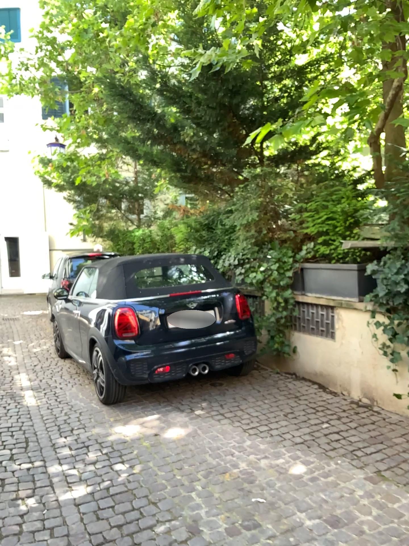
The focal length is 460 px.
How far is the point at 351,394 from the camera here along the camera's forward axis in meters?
4.30

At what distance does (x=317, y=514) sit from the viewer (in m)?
2.45

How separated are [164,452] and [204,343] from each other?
1.43 meters

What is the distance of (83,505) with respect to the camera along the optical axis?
2.66 metres

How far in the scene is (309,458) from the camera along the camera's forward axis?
3090 mm

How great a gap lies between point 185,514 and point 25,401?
2.70 meters

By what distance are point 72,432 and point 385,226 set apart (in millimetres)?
3002

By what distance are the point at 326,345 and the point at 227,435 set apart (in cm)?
156

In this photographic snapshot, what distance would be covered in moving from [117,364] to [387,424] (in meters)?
2.36

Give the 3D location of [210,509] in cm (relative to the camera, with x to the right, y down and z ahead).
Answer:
(3, 132, 254)

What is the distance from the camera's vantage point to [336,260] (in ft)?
14.8

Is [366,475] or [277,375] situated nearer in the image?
[366,475]

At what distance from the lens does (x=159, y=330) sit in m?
4.25

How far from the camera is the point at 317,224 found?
183 inches

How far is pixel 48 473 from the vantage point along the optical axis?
307 centimetres

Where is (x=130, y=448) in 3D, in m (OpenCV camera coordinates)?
(-0.56, 1.31, 3.41)

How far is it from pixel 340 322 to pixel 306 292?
538mm

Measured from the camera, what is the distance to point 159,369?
4.30m

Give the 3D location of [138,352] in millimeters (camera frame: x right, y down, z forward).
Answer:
(-610, 734, 4176)
